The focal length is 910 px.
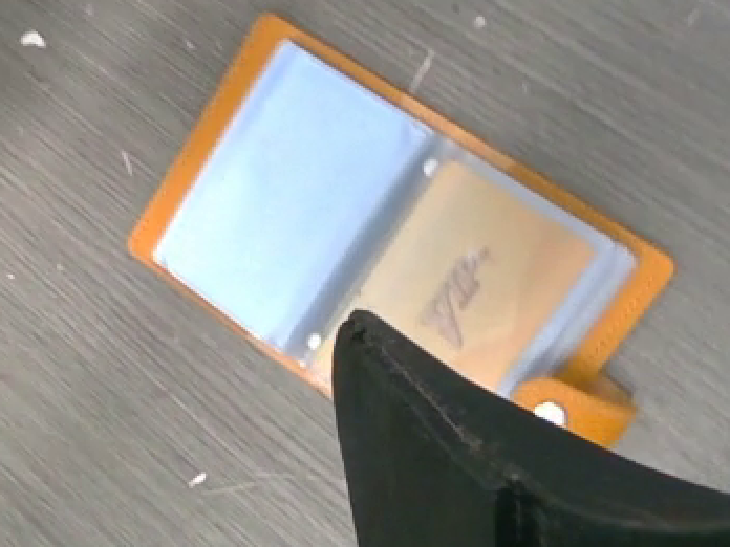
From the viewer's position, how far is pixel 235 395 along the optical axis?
0.340 metres

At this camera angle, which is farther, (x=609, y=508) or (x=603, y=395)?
(x=603, y=395)

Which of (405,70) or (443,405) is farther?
(405,70)

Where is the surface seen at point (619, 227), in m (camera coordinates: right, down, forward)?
(0.078, -0.015, 0.308)

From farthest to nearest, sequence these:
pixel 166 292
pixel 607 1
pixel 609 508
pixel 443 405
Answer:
pixel 166 292, pixel 607 1, pixel 443 405, pixel 609 508

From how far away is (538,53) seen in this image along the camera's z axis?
0.309m

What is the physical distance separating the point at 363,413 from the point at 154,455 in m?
0.240

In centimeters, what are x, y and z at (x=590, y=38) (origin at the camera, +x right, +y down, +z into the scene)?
(7.0, -7.5, 30.5)

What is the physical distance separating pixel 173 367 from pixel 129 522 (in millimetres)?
66

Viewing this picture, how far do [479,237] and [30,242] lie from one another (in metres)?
0.175

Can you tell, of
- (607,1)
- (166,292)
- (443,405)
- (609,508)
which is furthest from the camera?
(166,292)

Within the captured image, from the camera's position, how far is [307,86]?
1.030 ft

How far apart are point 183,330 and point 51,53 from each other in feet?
0.400

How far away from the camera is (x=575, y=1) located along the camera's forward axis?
305 mm

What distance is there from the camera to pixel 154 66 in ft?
1.092

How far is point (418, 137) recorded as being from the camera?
309 mm

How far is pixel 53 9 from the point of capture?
13.31 inches

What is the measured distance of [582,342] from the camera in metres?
0.307

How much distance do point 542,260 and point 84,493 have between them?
7.78 inches

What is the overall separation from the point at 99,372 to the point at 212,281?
0.065 metres

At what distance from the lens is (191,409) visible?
0.344 metres

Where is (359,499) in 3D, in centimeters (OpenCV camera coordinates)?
(-0.1, 3.2, 13.2)

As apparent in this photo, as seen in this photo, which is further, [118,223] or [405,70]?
[118,223]
